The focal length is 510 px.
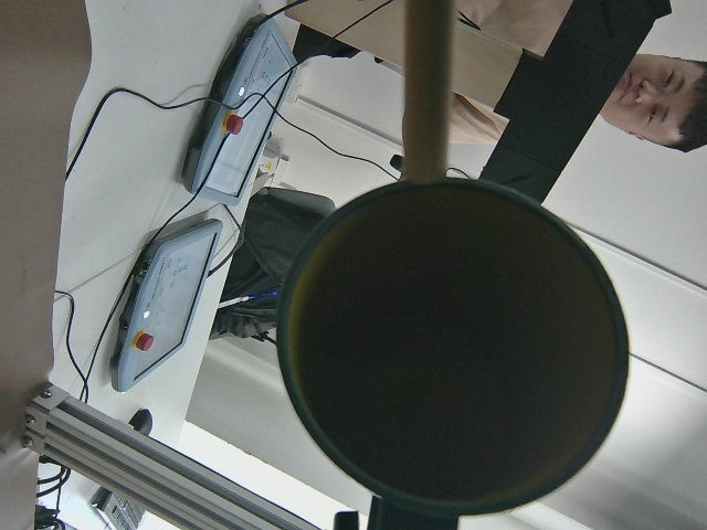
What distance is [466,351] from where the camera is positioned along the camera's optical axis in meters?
0.15

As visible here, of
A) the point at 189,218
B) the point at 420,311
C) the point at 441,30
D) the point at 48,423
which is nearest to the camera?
the point at 441,30

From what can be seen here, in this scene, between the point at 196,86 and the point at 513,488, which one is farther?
the point at 196,86

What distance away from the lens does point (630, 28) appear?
2.492 ft

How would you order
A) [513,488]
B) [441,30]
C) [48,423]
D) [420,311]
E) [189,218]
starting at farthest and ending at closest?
[189,218], [48,423], [420,311], [513,488], [441,30]

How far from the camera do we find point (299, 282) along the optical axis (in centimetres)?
10.9

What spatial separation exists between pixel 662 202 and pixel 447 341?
2.22 meters

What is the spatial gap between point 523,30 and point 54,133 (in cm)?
112.3

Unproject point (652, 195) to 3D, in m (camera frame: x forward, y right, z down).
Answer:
(2.016, 1.172, -0.283)

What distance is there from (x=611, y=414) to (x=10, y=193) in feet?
1.26

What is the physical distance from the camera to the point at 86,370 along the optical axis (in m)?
0.80

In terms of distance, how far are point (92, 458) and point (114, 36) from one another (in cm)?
42.3

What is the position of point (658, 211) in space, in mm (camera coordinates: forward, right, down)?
(2030, 1207, -224)

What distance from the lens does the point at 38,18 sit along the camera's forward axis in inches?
11.92

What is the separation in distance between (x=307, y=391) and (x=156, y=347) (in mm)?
915

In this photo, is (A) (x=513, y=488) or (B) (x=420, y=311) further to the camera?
(B) (x=420, y=311)

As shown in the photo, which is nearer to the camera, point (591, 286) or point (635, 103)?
point (591, 286)

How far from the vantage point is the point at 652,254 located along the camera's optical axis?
210.6 centimetres

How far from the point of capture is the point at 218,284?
1.23 metres

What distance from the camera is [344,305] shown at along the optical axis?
5.74 inches

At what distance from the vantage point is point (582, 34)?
78.3cm

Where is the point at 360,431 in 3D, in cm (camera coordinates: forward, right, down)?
(13.9, 0.2, 4.4)
